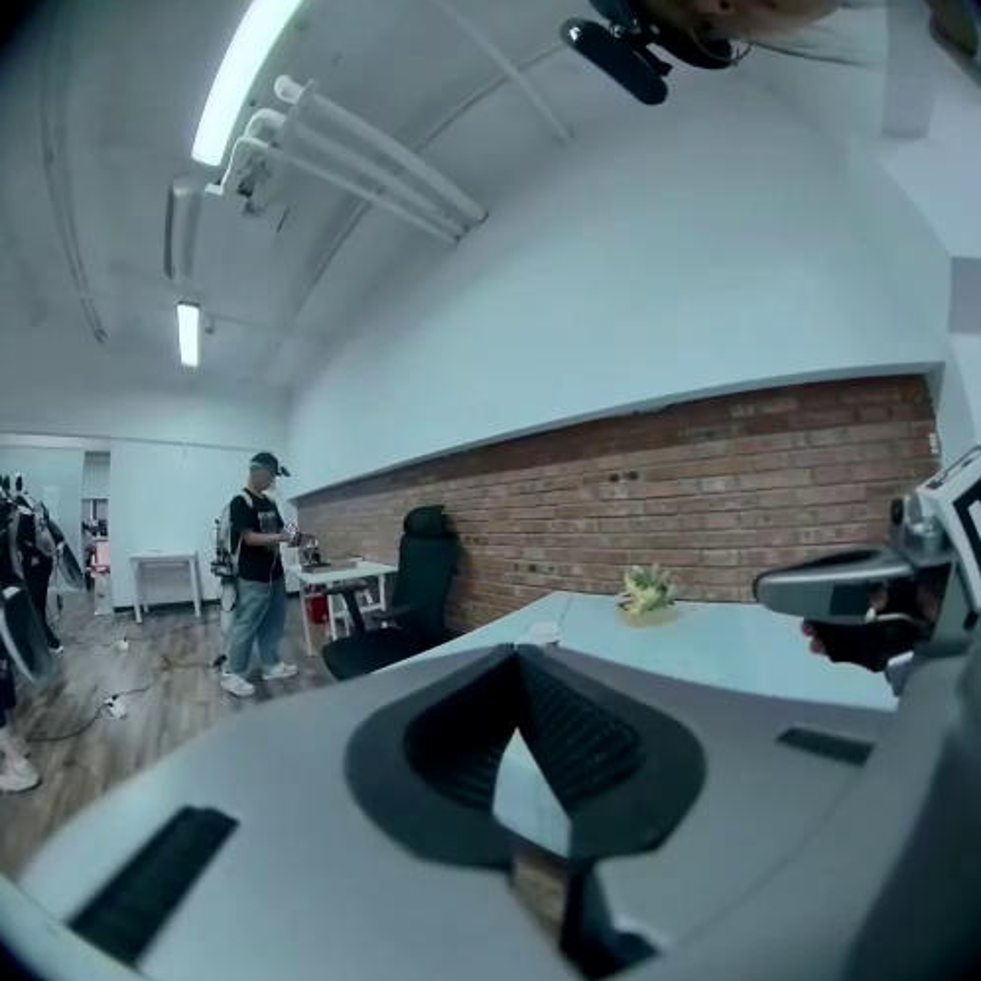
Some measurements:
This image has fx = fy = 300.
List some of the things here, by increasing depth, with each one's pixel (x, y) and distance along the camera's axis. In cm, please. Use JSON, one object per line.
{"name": "white cup", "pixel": [540, 633], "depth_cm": 56.5}
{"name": "green potted plant", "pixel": [649, 597], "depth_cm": 75.9}
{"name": "black office chair", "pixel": [412, 625], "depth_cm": 146.8}
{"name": "white table", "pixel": [327, 576], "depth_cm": 161.4}
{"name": "red bin", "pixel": [318, 609], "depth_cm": 276.9}

